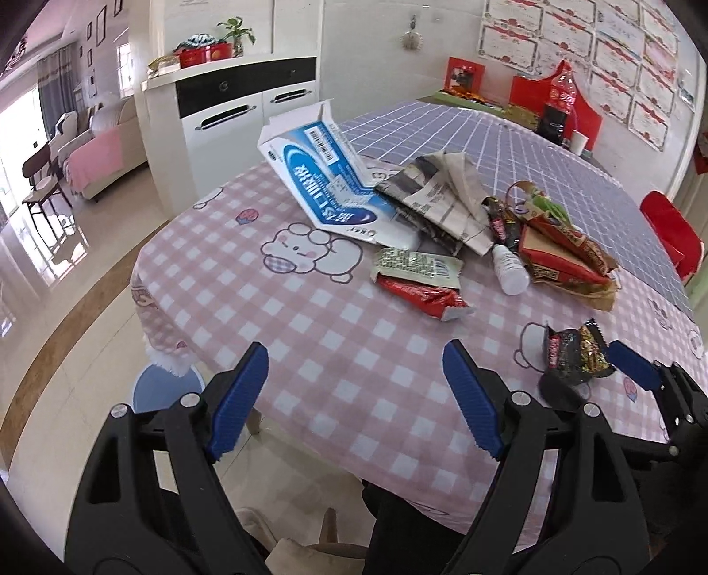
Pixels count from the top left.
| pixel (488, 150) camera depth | 46.4 cm. |
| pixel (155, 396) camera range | 57.0 cm. |
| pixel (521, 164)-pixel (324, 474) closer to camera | Pixel (521, 164). |
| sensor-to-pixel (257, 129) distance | 108.8 cm. |
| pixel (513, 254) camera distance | 20.2 cm. |
